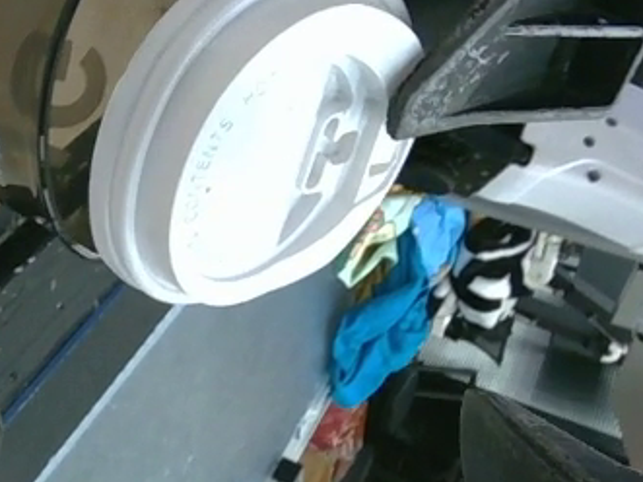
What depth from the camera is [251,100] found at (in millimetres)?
167

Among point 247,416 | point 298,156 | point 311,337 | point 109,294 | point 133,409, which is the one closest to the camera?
point 298,156

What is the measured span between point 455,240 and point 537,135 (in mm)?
485

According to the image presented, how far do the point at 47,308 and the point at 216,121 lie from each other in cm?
23.3

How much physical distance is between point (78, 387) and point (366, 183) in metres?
0.249

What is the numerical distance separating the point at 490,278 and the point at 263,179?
2.784ft

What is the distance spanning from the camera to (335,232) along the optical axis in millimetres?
216

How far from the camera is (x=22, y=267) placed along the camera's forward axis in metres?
0.338

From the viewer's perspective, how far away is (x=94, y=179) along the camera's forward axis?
0.165 metres

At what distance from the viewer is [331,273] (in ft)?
2.690

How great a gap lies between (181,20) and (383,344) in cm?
82.0

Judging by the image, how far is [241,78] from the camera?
160 millimetres

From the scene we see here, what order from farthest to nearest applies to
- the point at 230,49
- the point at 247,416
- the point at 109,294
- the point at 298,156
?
the point at 247,416
the point at 109,294
the point at 298,156
the point at 230,49

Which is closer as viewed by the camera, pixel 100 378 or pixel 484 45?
pixel 484 45

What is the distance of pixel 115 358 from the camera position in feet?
1.425

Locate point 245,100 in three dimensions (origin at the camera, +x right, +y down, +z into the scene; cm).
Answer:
(-1.5, -2.7, 16.5)

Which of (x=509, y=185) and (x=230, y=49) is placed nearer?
(x=230, y=49)

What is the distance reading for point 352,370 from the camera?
0.944 meters

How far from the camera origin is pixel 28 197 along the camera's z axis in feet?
0.610

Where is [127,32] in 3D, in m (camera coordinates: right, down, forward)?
(-0.044, -0.047, 0.187)

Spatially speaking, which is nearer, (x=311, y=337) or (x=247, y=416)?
(x=247, y=416)

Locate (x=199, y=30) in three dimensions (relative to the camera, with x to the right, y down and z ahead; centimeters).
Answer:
(-2.4, -4.0, 15.9)
